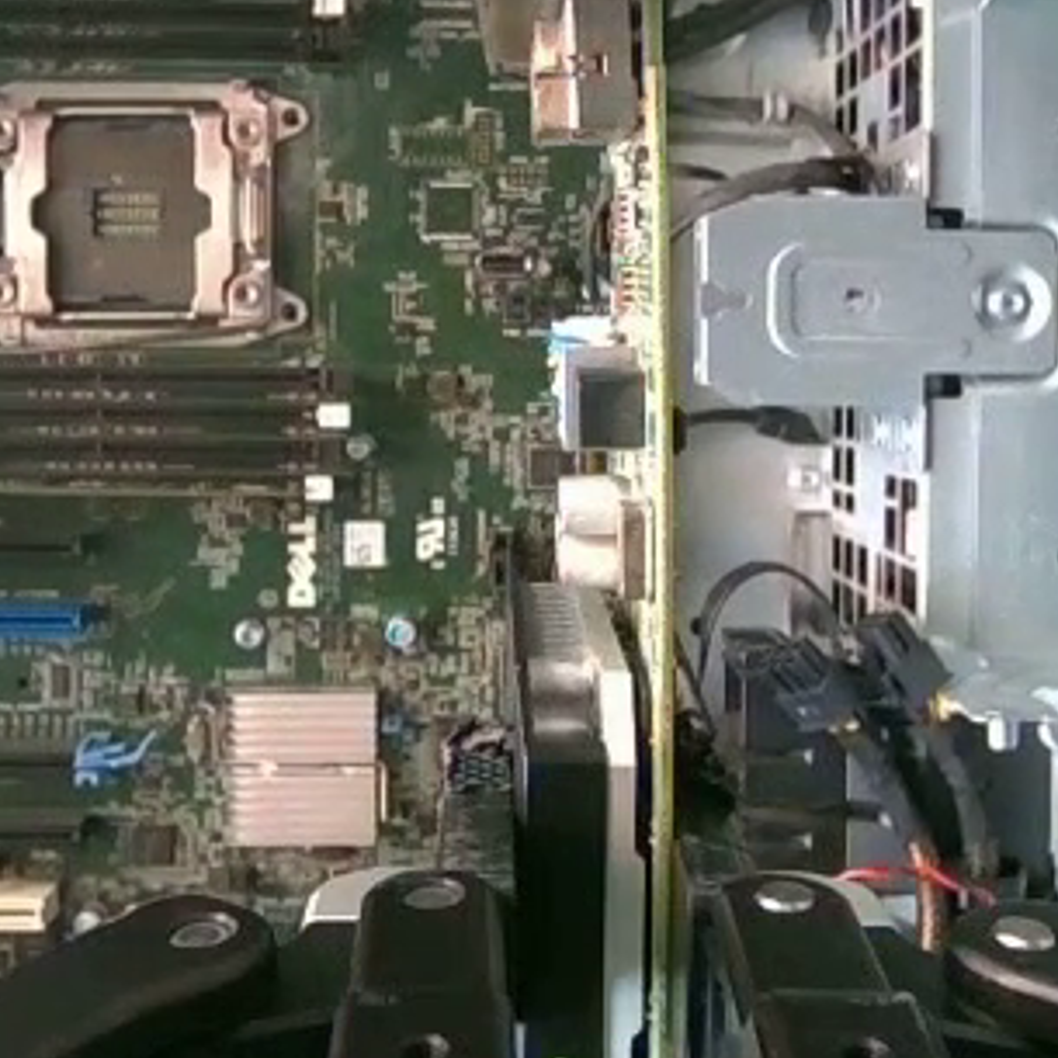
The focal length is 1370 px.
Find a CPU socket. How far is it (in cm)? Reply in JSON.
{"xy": [123, 195], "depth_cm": 38.9}
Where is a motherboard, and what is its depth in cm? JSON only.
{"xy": [98, 272], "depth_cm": 38.9}
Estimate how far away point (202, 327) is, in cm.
38.9
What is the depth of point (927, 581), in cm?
32.2
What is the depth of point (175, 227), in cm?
39.0
